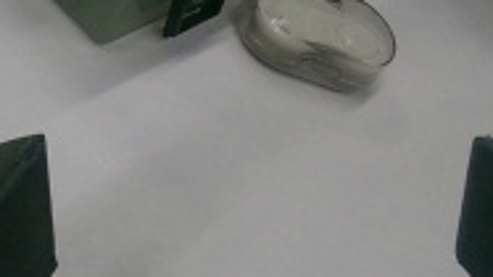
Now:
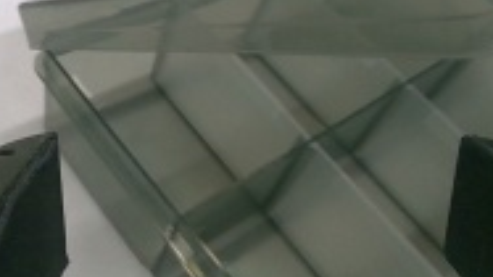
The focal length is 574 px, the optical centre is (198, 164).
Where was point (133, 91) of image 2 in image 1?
out of view
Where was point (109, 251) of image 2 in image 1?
out of view
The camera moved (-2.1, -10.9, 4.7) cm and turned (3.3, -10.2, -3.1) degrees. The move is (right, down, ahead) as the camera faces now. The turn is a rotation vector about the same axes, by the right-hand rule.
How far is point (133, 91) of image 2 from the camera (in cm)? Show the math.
In image 1: out of view, so can't triangulate
Estimated depth ≈ 20.9 cm
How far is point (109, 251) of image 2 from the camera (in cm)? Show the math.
In image 1: out of view, so can't triangulate
Estimated depth ≈ 17.3 cm
